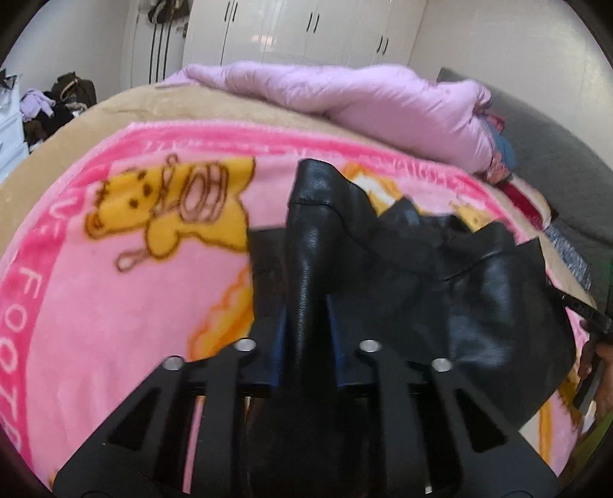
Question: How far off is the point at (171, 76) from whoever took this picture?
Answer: Looks like 36.5 inches.

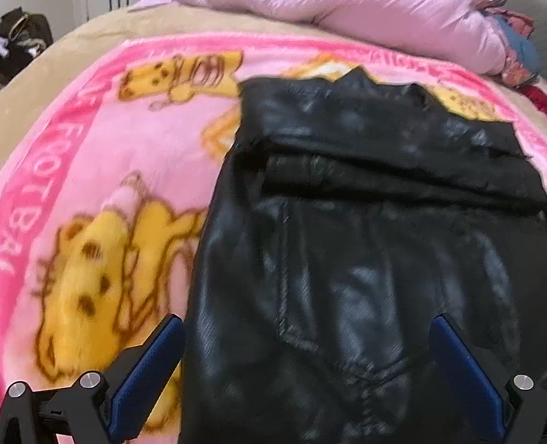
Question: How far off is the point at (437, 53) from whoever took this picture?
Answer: Looks like 29.5 inches.

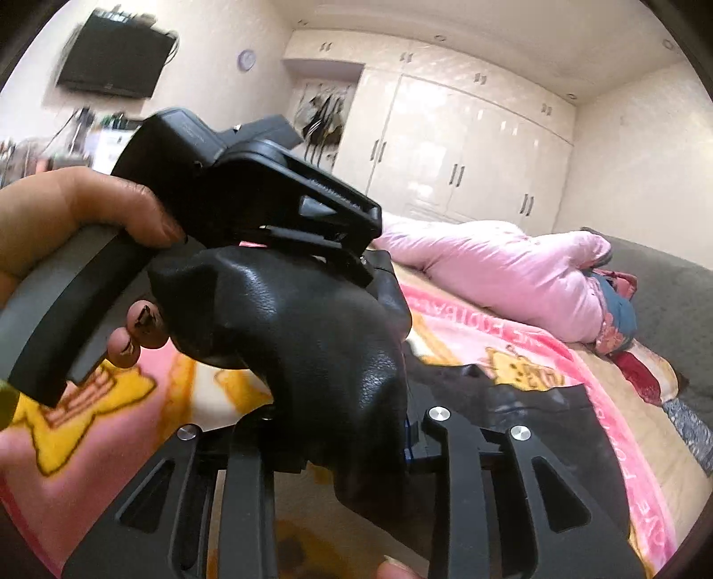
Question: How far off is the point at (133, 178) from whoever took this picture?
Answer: Looks like 3.1 inches.

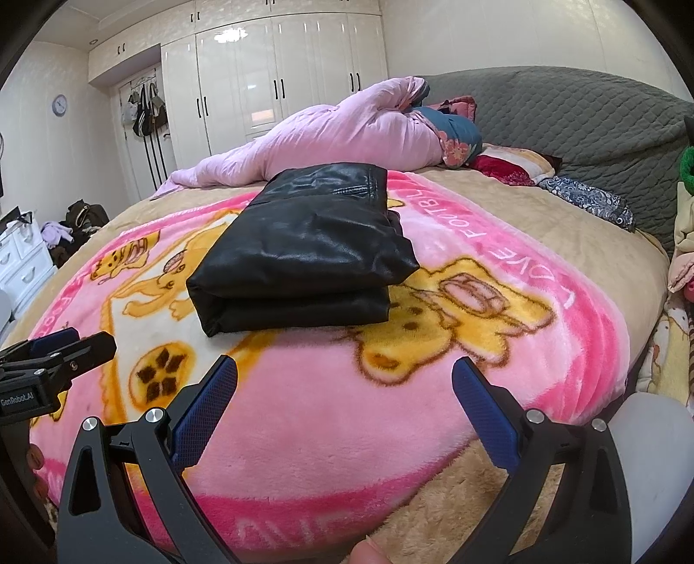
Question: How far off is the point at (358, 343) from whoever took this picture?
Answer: Looks like 8.9 inches.

